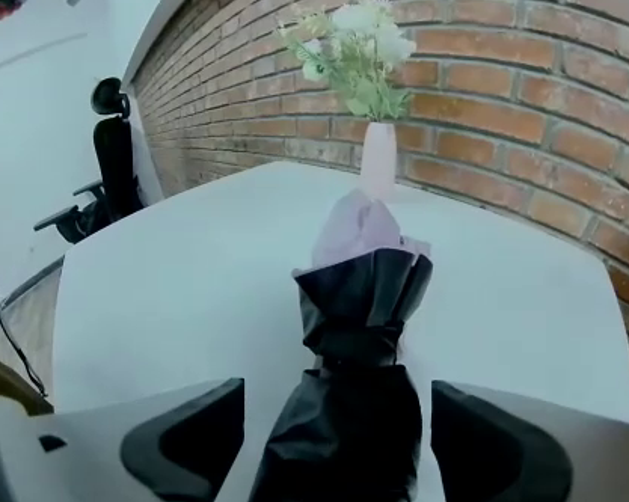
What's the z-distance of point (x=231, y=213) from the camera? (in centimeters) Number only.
38.7
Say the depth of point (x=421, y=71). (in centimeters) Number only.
32.3
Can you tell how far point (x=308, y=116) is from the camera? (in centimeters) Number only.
53.6
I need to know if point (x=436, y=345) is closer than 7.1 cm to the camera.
nope
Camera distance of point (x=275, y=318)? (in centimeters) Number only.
20.2
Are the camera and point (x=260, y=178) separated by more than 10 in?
yep
